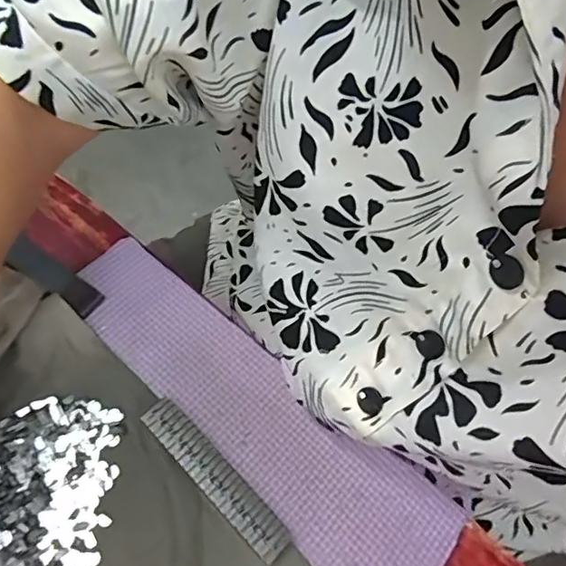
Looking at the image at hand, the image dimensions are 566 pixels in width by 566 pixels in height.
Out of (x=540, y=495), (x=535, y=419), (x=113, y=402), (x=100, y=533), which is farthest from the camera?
(x=113, y=402)

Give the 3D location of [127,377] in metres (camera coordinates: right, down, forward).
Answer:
(-0.090, 0.054, 0.297)

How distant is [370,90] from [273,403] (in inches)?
7.55

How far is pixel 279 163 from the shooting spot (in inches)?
8.54

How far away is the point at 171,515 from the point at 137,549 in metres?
0.022

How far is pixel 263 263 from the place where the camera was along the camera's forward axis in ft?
0.858

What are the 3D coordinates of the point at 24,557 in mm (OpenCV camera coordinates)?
(-123, 130, 249)

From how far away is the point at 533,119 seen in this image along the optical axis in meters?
0.147

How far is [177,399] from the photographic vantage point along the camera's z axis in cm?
30.1

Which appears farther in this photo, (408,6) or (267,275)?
(267,275)

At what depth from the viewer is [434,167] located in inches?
7.30

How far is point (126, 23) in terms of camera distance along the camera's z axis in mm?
169

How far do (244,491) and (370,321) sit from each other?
0.116 m

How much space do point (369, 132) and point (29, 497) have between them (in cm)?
23.8

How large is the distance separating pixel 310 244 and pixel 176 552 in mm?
168

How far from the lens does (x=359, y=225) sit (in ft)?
0.695

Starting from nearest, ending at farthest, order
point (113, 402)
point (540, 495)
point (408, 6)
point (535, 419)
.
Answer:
point (408, 6) → point (535, 419) → point (540, 495) → point (113, 402)

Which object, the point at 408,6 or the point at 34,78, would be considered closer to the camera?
the point at 408,6

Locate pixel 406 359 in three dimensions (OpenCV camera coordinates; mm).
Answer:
(54, 33, 228)

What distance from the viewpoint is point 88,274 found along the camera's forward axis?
326 millimetres

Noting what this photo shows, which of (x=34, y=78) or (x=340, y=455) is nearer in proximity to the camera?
(x=34, y=78)

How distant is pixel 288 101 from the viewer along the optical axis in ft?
0.652

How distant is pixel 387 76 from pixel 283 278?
0.368ft
